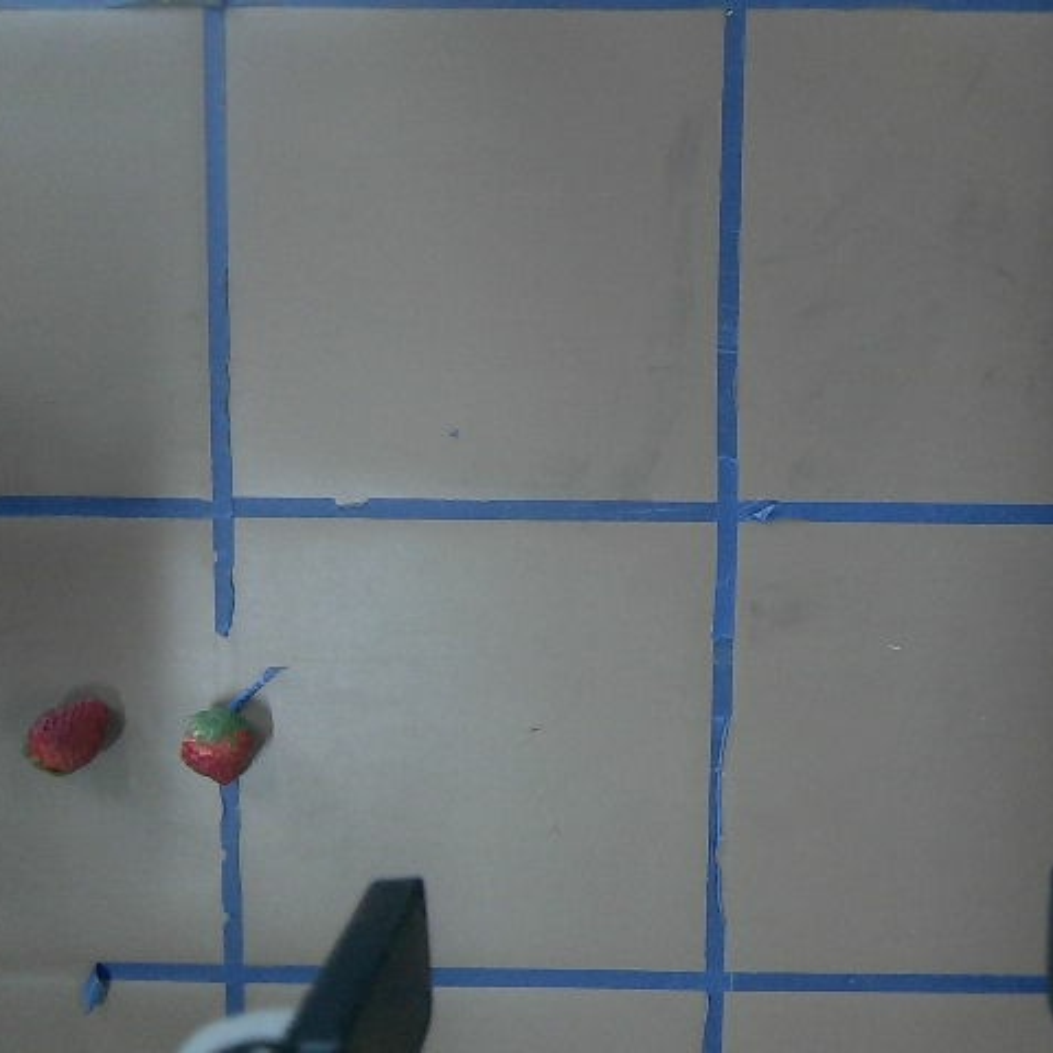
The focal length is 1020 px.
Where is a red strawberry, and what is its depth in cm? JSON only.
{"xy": [69, 733], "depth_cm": 47.8}
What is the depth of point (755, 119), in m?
0.478
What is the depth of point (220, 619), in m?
0.499
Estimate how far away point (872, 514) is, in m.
0.494
